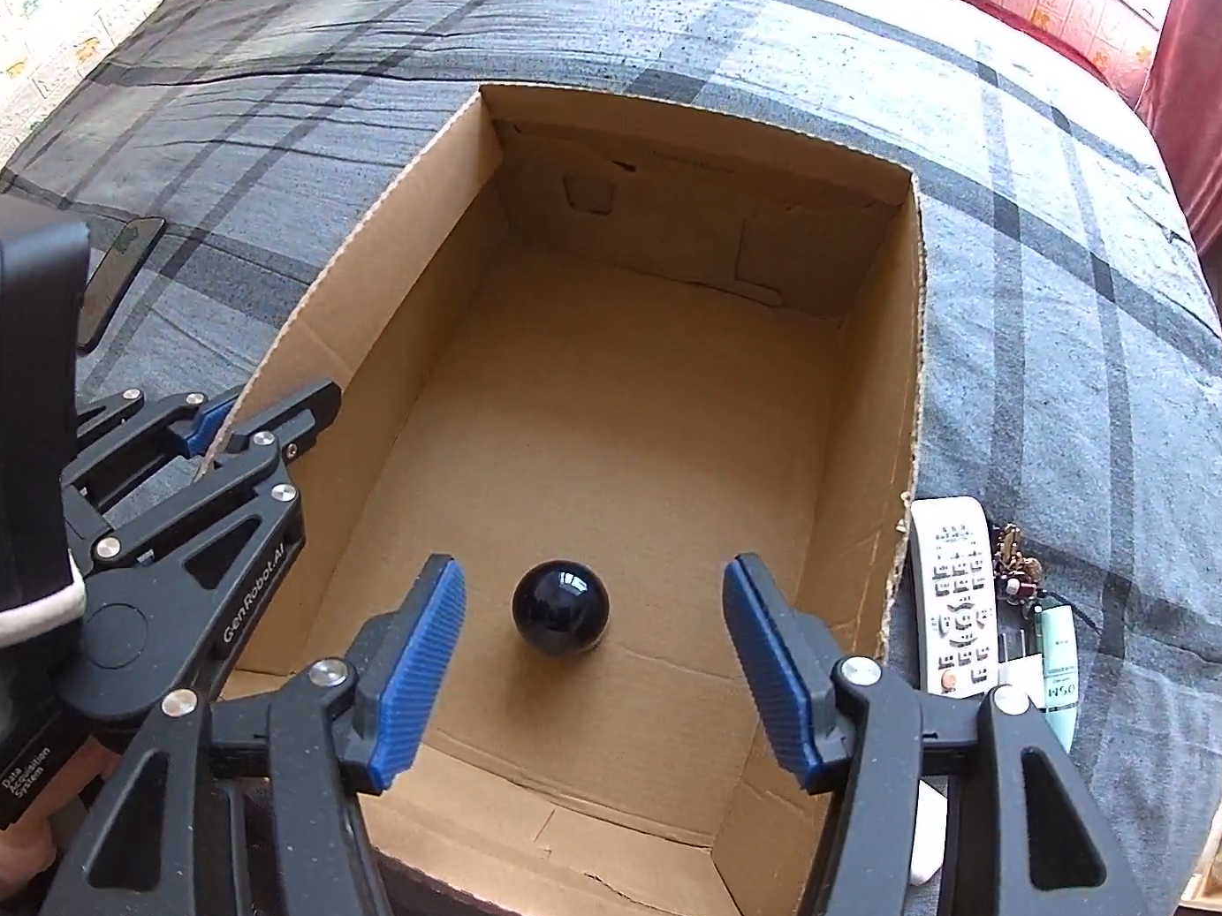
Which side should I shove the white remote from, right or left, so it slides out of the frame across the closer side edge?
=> left
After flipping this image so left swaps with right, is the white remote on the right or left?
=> left
